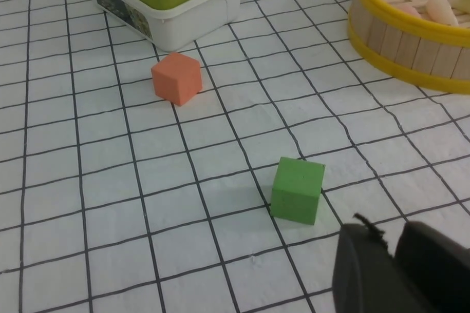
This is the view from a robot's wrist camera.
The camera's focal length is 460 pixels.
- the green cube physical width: 1.3 in
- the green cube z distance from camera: 13.7 in
